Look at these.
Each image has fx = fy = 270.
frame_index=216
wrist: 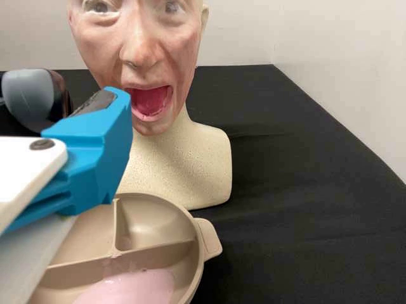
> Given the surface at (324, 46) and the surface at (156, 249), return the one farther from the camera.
The surface at (324, 46)
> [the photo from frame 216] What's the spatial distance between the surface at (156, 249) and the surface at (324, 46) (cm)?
58 cm
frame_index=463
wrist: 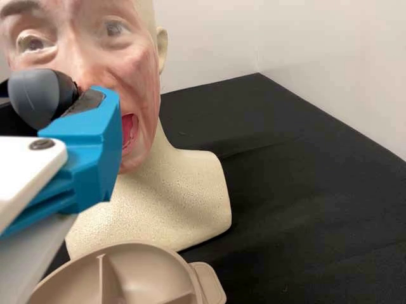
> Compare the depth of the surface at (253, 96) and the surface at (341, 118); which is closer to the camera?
The surface at (341, 118)
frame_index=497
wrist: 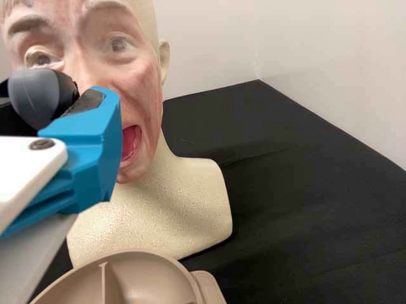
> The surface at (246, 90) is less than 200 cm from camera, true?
Yes
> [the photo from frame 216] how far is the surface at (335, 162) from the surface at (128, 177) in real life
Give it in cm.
33 cm
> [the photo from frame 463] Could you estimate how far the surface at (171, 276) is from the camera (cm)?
27 cm
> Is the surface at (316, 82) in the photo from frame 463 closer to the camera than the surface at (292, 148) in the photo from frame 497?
No
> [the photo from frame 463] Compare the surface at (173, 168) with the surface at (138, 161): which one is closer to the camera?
The surface at (138, 161)
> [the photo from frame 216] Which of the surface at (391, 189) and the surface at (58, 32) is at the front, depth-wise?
The surface at (391, 189)
